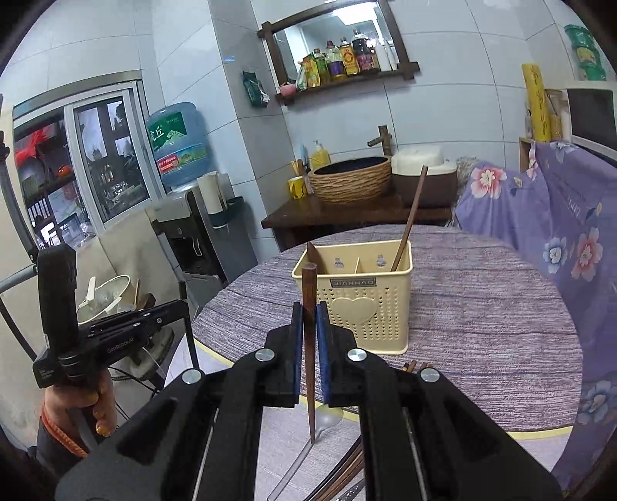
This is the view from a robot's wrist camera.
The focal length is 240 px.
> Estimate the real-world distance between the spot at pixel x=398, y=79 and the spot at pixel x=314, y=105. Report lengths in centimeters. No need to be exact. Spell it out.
forty-seven centimetres
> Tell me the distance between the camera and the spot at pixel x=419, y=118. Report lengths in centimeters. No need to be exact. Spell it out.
ninety-four centimetres
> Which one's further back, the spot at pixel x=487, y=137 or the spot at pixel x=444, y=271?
the spot at pixel x=487, y=137
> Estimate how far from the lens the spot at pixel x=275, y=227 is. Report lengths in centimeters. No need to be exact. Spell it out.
one hundred four centimetres
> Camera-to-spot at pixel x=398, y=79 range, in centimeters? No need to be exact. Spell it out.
eighty-seven centimetres
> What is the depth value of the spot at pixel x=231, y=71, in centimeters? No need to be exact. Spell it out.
eighty-two centimetres
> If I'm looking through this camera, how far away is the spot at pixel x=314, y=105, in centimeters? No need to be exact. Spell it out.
one hundred eleven centimetres
